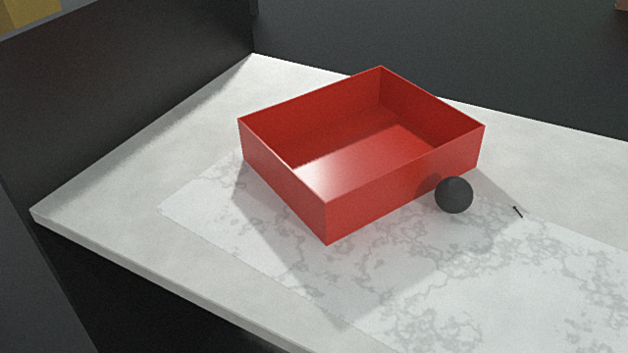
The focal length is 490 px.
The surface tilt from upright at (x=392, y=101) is 0 degrees.
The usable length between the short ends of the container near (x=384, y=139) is 30.4 cm.
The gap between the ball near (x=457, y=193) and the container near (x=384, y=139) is 1.9 cm.
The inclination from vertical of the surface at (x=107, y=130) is 0 degrees.
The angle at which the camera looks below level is 40 degrees.
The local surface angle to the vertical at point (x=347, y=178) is 90 degrees.
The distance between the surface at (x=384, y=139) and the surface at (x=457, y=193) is 22.3 cm.
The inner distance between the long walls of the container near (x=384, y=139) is 25.2 cm.
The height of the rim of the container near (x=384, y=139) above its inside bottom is 8.2 cm.
